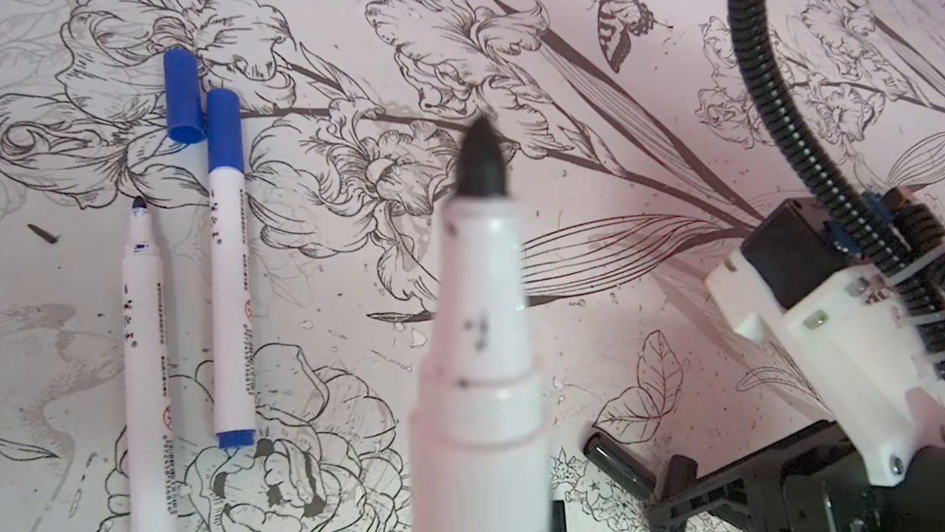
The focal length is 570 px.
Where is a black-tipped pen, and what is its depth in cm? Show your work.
Location: (479, 379)
Edge pixels: (413, 473), (548, 472)
Span in pixels = sqrt((548 - 413)^2 + (473 - 472)^2) = 135 px
Actual span: about 1.3 cm
Depth = focal length * actual span / span in pixels = 570 * 1.3 / 135 = 5.5 cm
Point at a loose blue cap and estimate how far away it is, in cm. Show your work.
Location: (183, 97)
Edge pixels: (181, 48), (186, 145)
Span in pixels = sqrt((186 - 181)^2 + (145 - 48)^2) = 97 px
Actual span: about 3.8 cm
Depth = focal length * actual span / span in pixels = 570 * 3.8 / 97 = 22.3 cm
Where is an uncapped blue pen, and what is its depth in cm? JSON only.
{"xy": [151, 387], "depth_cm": 20.0}
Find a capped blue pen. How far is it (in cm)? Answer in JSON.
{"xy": [231, 292], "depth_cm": 21.7}
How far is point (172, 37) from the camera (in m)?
0.247
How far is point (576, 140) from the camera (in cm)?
31.6
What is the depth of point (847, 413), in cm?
18.6
